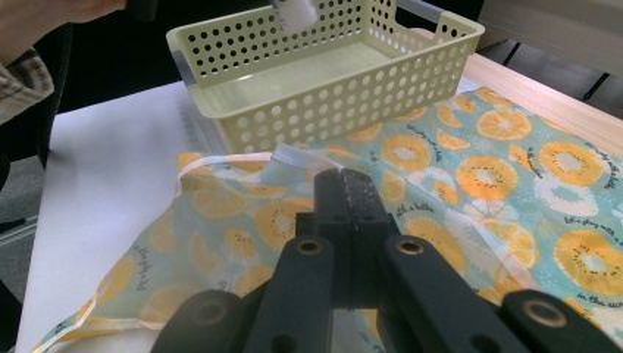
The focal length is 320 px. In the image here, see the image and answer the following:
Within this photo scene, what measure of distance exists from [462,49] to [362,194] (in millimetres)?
292

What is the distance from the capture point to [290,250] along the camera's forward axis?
7.1cm

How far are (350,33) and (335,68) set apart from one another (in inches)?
3.04

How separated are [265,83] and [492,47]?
186.2 cm

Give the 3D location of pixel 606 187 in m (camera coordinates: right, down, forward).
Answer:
(0.242, 0.009, 0.260)

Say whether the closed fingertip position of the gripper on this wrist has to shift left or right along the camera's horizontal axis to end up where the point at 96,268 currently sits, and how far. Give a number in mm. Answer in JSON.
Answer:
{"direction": "left", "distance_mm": 183}

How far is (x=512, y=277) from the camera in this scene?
21.4 cm

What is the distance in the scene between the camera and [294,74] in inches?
17.31

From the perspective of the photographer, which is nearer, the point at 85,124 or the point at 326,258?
the point at 326,258

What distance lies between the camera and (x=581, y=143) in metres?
0.285

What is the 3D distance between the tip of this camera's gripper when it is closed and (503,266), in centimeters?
17.3

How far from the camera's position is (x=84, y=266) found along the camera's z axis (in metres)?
0.258

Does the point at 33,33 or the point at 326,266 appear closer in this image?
the point at 326,266

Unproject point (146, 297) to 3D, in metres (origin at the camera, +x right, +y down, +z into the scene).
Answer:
(-0.105, 0.077, 0.202)

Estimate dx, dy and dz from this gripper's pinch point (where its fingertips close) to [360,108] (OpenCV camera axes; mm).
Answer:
(39, -72, 198)

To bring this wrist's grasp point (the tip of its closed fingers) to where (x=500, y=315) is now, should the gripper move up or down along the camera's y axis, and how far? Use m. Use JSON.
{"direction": "down", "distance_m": 0.018}

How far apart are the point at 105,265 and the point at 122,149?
5.92 inches

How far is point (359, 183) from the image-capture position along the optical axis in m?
0.112

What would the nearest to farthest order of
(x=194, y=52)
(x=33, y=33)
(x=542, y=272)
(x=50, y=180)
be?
1. (x=542, y=272)
2. (x=33, y=33)
3. (x=50, y=180)
4. (x=194, y=52)

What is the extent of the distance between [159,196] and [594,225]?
36.4 cm

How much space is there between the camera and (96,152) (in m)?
0.358

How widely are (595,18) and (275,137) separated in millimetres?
1400

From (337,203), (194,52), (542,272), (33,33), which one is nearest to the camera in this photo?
(337,203)

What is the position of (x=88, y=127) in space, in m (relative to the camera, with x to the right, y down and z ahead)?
(-0.274, -0.060, 0.391)

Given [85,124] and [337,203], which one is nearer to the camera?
[337,203]

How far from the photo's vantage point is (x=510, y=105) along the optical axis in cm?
33.3

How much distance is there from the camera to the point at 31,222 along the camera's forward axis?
115.5 cm
